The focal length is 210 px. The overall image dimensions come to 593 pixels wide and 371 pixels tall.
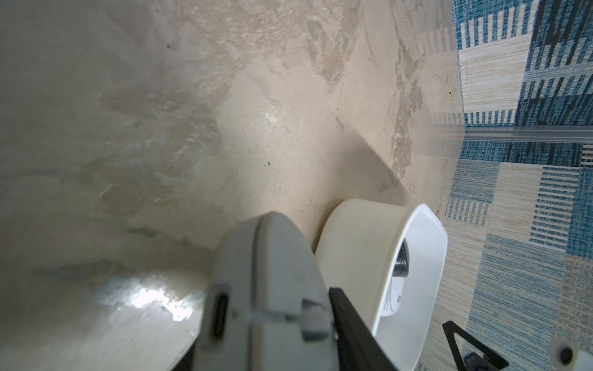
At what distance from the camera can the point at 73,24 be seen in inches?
2.64

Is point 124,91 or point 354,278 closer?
point 124,91

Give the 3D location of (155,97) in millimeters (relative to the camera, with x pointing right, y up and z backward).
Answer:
(-54, 32, -85)

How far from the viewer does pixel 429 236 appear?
0.277 m

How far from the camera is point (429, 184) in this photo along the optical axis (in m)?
0.432

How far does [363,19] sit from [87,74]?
0.652 feet

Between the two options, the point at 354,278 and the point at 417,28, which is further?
the point at 417,28

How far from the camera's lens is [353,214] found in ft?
0.534

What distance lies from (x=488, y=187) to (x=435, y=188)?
34.2 cm

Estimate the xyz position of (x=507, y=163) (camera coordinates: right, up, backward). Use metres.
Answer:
(0.688, 0.049, -0.646)

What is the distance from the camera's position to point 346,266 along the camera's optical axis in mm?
145

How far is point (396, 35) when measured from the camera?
0.750ft

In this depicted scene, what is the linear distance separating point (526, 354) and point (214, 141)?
0.877 meters

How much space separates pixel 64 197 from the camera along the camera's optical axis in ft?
0.234

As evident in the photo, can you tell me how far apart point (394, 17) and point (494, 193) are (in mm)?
714

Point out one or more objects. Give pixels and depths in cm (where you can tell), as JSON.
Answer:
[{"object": "grey mouse", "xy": [267, 289]}, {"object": "storage box", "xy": [359, 250], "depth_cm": 14.2}]

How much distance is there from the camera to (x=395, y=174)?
28.5 cm

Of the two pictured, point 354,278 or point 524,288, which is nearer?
point 354,278
